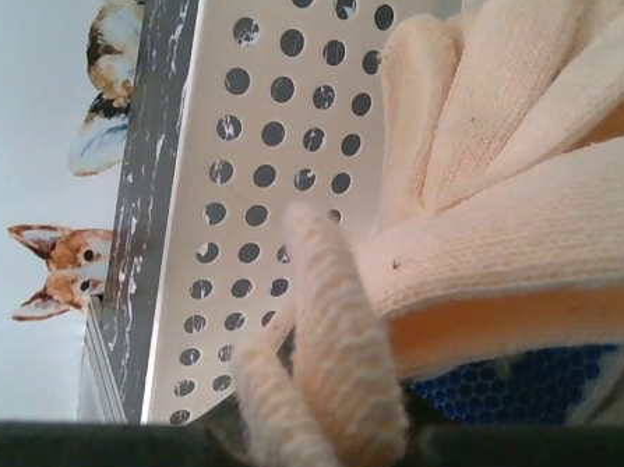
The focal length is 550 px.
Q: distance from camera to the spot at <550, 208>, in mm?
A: 88 mm
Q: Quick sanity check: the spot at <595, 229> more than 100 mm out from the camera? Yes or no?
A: no
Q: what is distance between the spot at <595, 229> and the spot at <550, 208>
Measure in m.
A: 0.008 m
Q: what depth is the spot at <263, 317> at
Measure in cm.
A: 21.6 cm
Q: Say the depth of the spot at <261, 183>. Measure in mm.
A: 192 mm
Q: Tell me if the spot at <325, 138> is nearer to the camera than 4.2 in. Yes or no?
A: no
